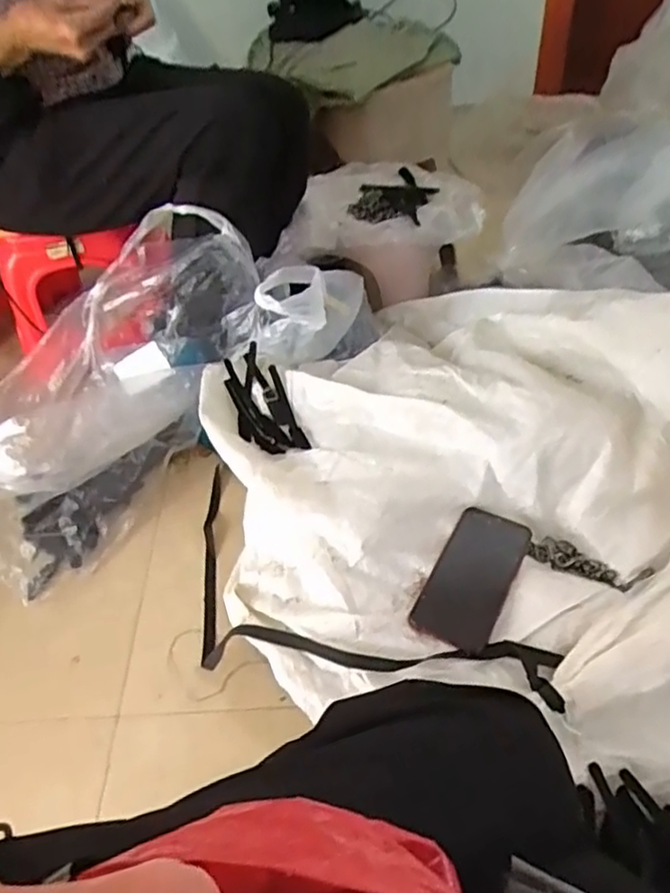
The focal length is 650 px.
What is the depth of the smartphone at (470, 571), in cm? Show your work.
Edges: (498, 516), (443, 641)
Physical span across the view ≈ 14.3 cm
Span in pixels = √((498 − 443)² + (641 − 516)²) = 137 px
Depth = focal length × physical span ÷ span in pixels = 650 × 14.3 ÷ 137 = 67.8 cm
